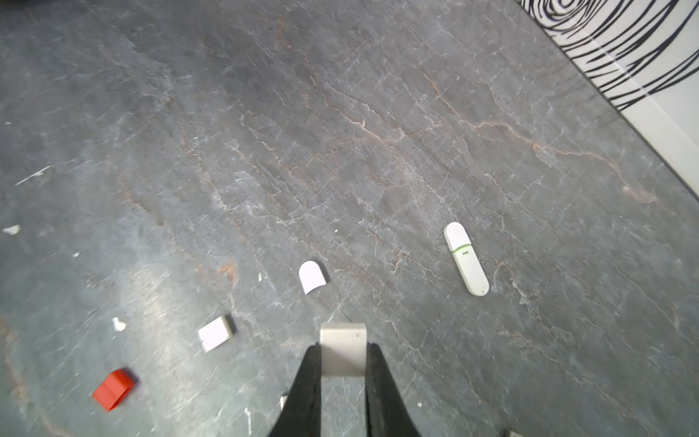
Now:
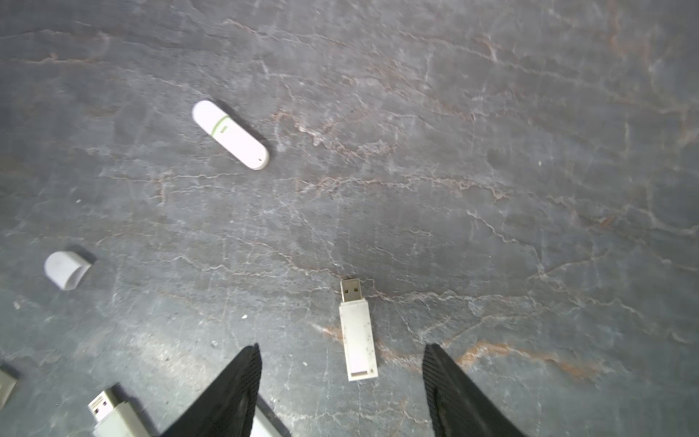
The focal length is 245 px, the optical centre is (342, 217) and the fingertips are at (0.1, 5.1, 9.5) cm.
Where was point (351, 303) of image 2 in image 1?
out of view
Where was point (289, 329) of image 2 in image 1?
out of view
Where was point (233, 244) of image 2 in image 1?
[433, 339]
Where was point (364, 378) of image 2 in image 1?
out of view
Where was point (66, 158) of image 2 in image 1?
[341, 195]
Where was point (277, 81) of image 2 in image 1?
[508, 238]
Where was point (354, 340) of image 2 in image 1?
out of view
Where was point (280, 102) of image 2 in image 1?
[505, 254]
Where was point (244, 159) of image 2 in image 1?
[470, 284]
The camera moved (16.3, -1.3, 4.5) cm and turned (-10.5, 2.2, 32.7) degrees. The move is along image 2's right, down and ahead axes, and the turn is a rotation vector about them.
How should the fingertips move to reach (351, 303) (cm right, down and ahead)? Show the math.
Match in image 1: out of view, so can't triangulate
Estimated depth ≈ 14.9 cm
Right of the camera ≈ 0.6 cm
Down from the camera ≈ 4.9 cm
From the fingertips = (right, down, depth) - fingertips = (0.6, 4.9, 14.9) - (0.1, 5.1, 9.5) = (0.5, -0.2, 5.4) cm
Between the fingers? no
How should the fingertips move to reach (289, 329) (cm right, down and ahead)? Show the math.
Match in image 1: out of view, so can't triangulate
Estimated depth ≈ 15.4 cm
Right of the camera ≈ -3.3 cm
Down from the camera ≈ 6.6 cm
From the fingertips = (right, down, depth) - fingertips = (-3.3, 6.6, 15.4) - (0.1, 5.1, 9.5) = (-3.4, 1.5, 5.9) cm
Between the fingers? no
